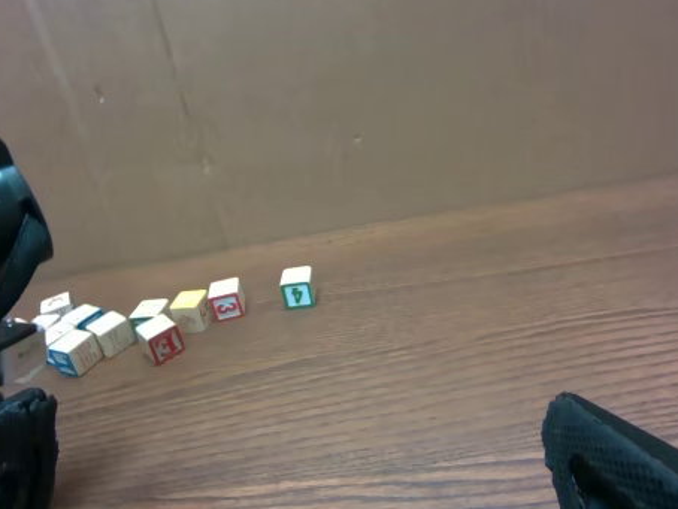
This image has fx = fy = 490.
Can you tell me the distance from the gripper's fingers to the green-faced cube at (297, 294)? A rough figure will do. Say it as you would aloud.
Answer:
Thirty-eight centimetres.
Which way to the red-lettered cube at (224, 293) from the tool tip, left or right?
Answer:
Left.
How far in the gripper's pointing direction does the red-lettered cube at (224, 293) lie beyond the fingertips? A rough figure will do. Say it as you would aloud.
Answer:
Thirty-four centimetres.
